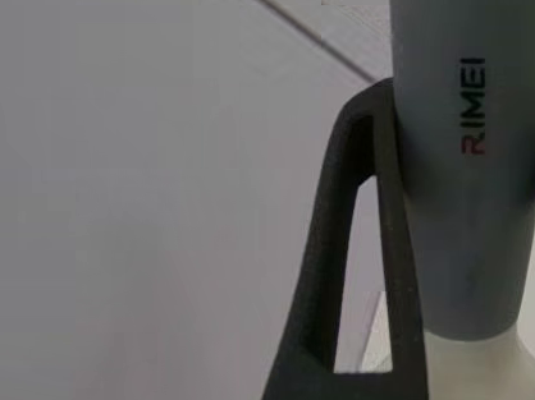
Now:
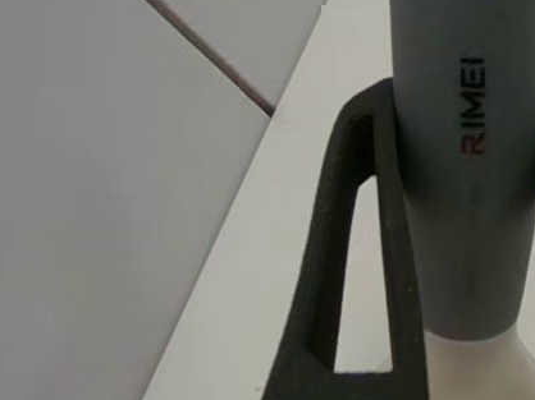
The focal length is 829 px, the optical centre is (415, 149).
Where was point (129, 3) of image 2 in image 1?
[347, 61]
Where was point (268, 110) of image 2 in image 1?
hidden
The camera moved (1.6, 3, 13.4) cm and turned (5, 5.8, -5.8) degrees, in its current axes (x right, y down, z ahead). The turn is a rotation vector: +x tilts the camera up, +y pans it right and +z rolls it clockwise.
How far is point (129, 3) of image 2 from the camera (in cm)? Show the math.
Match in image 1: (347, 61)
Lens distortion: small
With the camera's turn undone = (347, 61) rotated by (-5, -5.8, 5.8) degrees = (268, 122)
Shift in x = 268 - 129 = 139 px
Pixels from centre = 268 - 415 = -147 px
Depth = (focal length * move right - pixels from centre * move ahead) / shift = (829 * 1.6 - (-147) * 13.4) / 139 = (1326.4 - (-1969.8)) / 139 = 3296.2 / 139 = 23.7 cm
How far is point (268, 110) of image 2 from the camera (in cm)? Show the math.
Match in image 1: hidden, so can't triangulate
Estimated depth ~ 29.3 cm
